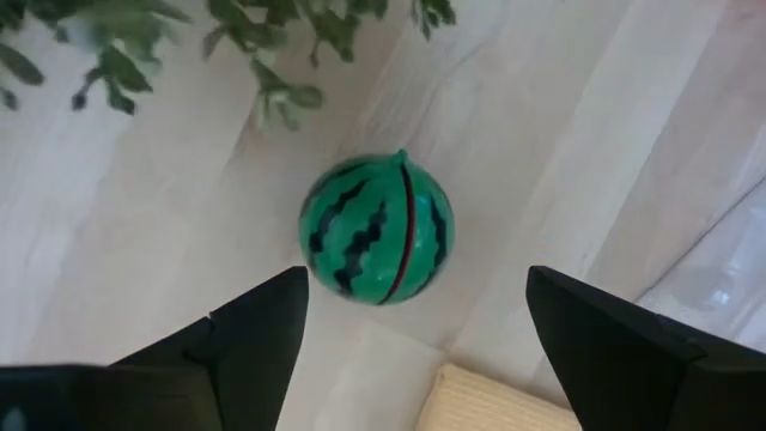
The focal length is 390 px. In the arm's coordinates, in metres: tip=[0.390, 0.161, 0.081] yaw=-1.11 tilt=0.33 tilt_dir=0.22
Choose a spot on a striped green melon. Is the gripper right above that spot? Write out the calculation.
Striped green melon: pixel (377, 228)
Where the gripper would land: (407, 269)
Offset right in the picture ≈ -0.010 m
Offset up in the picture ≈ 0.015 m
Picture right, in the arm's axes = (cos(yaw), sin(yaw)) = (cos(-1.11), sin(-1.11)) = (0.445, -0.896)
Picture up, in the arm's axes = (-sin(yaw), cos(yaw)) = (0.896, 0.445)
Move = offset right × picture right + offset up × picture up = -0.010 × (0.445, -0.896) + 0.015 × (0.896, 0.445) = (0.009, 0.016) m
Goal = tip + move = (0.390, 0.161) + (0.009, 0.016) = (0.399, 0.177) m
Distance to move = √(0.009² + 0.016²) = 0.018 m
Lined up (within 0.02 m)? 0.018 < 0.02, so yes
